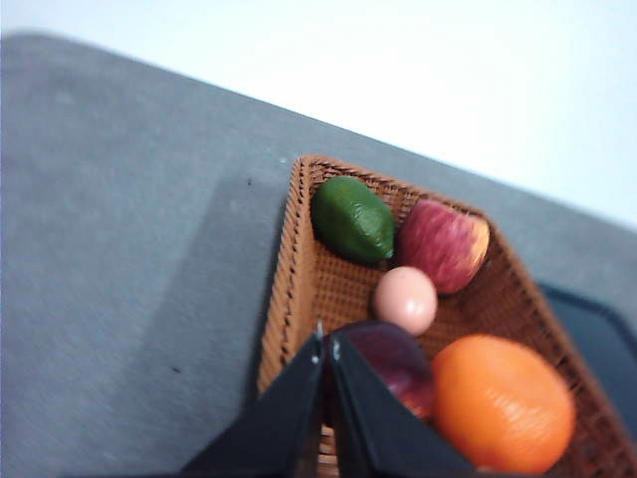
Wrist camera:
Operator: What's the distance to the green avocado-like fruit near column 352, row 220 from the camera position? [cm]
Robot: 35.6
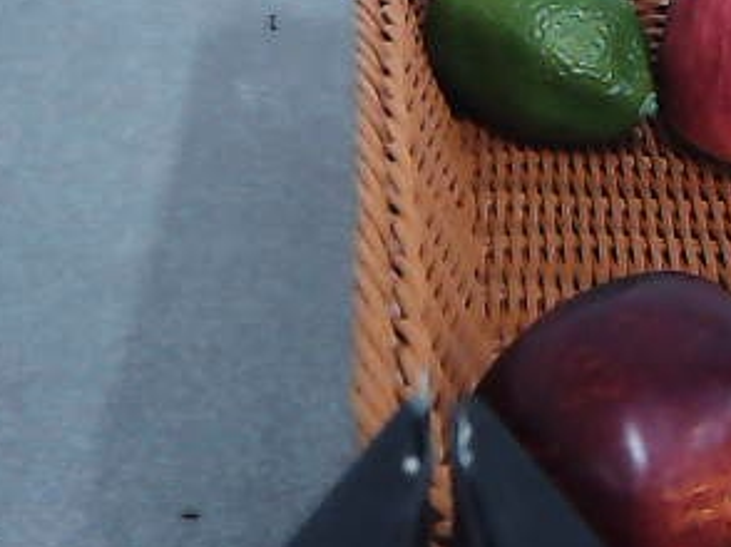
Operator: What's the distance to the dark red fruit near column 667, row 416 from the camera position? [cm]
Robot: 19.9
